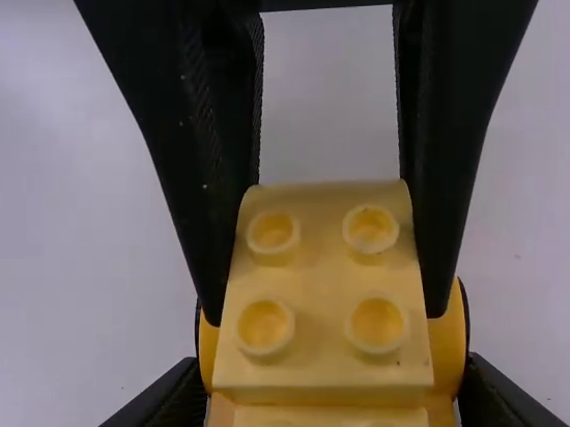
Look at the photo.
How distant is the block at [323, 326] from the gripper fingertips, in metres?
0.035

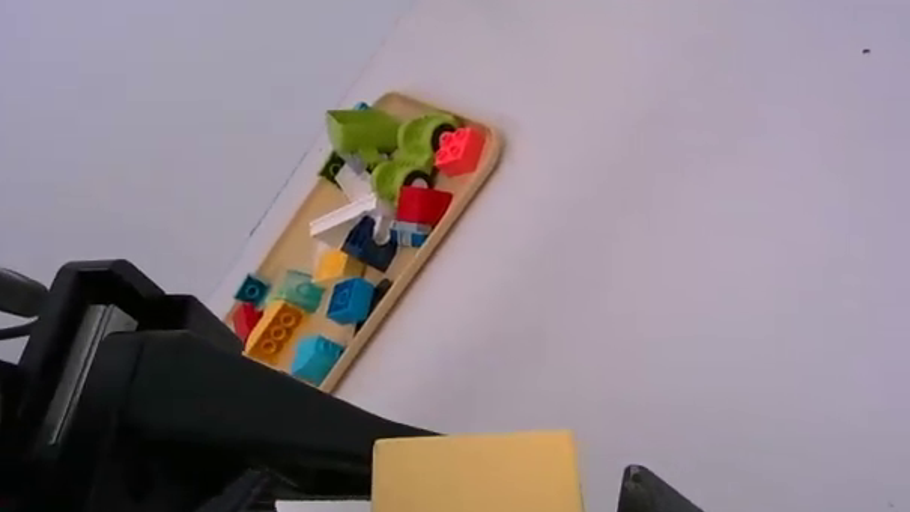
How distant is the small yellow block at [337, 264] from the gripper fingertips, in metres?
0.446

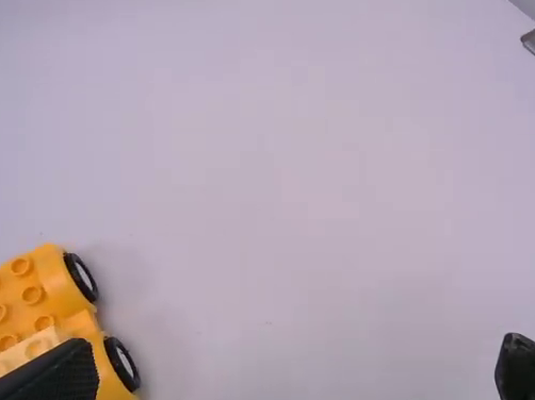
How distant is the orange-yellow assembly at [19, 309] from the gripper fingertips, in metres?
0.149

